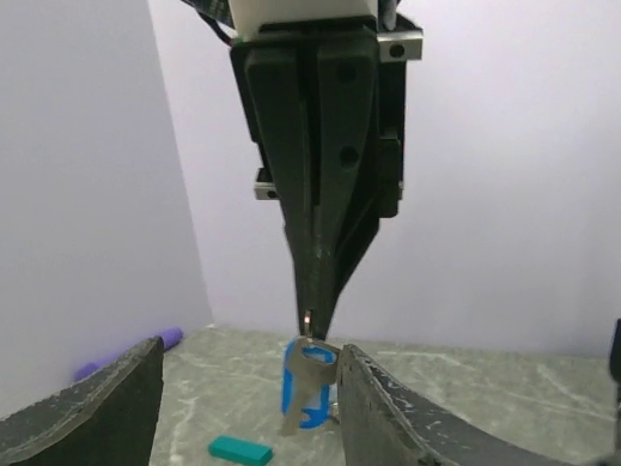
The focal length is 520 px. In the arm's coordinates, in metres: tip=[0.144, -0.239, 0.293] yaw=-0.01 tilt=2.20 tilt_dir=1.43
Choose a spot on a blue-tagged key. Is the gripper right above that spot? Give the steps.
Blue-tagged key: at (311, 356)
Going straight down, the gripper lands: below the picture
Error right in the picture ≈ 0.019 m
Error up in the picture ≈ 0.073 m
Picture right, in the arm's axes = (cos(yaw), sin(yaw)) = (cos(-0.01), sin(-0.01)) = (1.000, -0.010)
Picture up, in the arm's axes = (-sin(yaw), cos(yaw)) = (0.010, 1.000)
Move = error right · picture right + error up · picture up = 0.019 · (1.000, -0.010) + 0.073 · (0.010, 1.000) = (0.020, 0.073) m
Goal = tip + move = (0.144, -0.239) + (0.020, 0.073) = (0.164, -0.166) m
Distance to move = √(0.020² + 0.073²) = 0.076 m
Lined up (within 0.02 m)? 0.076 ≥ 0.02, so no
